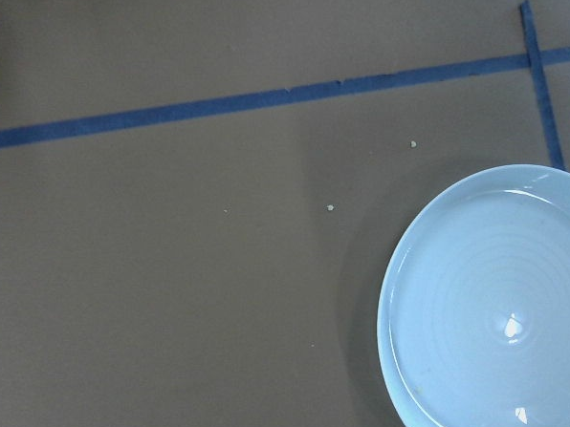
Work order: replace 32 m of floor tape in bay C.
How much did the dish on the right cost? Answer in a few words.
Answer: Can't tell from the photo.
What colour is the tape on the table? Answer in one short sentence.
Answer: The tape is blue.
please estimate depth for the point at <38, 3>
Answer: Approx. 0.243 metres.
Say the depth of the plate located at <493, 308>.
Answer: Approx. 0.274 metres.
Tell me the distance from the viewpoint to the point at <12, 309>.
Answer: Approx. 0.235 metres.
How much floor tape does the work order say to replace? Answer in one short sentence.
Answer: The work order says to replace 32 m of floor tape.
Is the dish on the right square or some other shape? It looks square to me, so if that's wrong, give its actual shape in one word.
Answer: Round
